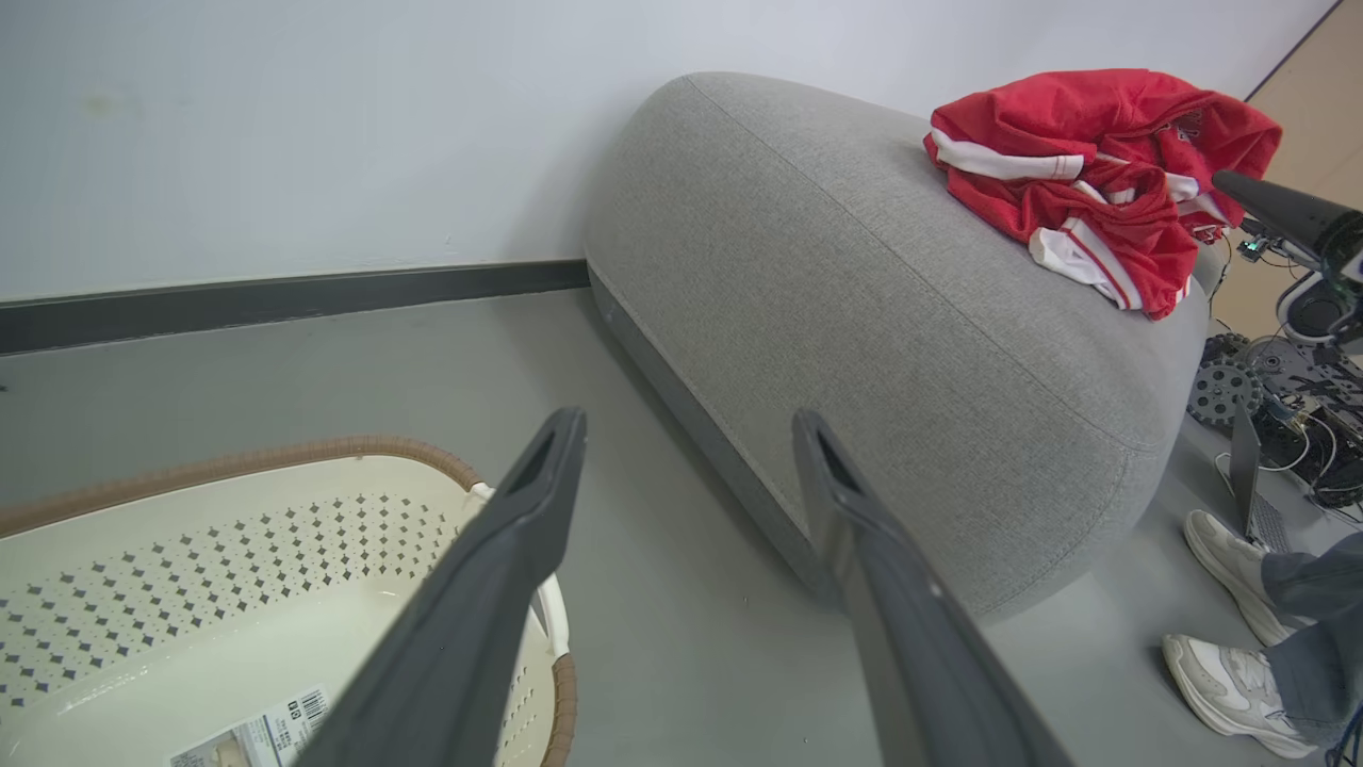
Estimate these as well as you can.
Edge to edge, how wide is the clothing at [1081, 156]?
~209 millimetres
For the clothing at [1081, 156] and the basket, which is farther from the camera?
the clothing
What's the camera's distance to the dark baseboard at [192, 307]?
~421 millimetres
